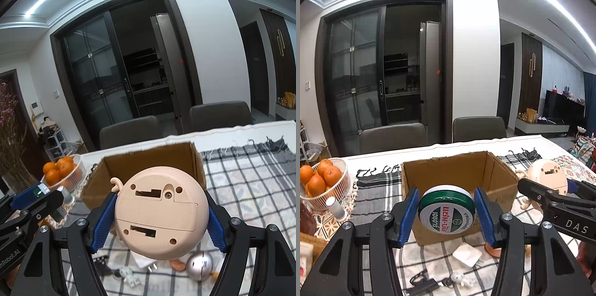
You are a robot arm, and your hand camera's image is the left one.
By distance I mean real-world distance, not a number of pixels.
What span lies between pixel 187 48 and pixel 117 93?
0.931 m

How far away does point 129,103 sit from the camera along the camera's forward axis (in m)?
1.566

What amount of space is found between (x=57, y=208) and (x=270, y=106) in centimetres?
331.5

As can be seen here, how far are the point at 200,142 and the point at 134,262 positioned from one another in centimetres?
51.2

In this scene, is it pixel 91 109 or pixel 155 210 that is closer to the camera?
pixel 155 210

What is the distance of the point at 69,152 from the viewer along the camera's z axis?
168.0 centimetres

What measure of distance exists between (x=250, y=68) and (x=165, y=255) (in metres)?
3.785

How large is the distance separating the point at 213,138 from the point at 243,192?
330 mm

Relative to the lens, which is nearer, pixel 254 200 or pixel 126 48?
pixel 254 200

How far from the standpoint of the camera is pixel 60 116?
1660 millimetres

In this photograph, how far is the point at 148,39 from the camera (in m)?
2.685

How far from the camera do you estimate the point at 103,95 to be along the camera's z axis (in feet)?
5.171

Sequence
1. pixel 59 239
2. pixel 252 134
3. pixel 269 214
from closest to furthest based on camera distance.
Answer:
pixel 59 239
pixel 269 214
pixel 252 134

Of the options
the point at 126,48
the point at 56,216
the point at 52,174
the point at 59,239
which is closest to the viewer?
the point at 59,239

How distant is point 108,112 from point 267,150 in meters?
1.664

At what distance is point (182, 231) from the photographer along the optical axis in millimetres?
72

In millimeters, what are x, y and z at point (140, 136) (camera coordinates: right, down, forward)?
(-39, -62, 754)

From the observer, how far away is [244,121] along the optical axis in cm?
63.4

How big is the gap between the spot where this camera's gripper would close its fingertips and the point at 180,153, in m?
0.212

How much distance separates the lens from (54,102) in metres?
1.554

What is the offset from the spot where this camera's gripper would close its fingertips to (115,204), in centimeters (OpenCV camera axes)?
(-3.5, -0.3, -2.9)

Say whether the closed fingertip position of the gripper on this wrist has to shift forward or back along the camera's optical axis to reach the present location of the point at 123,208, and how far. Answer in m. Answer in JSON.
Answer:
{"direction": "back", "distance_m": 0.035}

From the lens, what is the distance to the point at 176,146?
31.8 cm

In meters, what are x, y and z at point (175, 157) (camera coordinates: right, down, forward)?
(0.065, 0.021, 0.332)

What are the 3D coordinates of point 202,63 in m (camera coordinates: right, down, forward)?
(0.521, -0.857, 1.142)

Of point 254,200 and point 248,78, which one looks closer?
point 254,200

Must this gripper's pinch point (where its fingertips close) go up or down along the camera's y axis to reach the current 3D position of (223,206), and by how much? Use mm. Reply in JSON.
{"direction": "down", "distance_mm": 98}
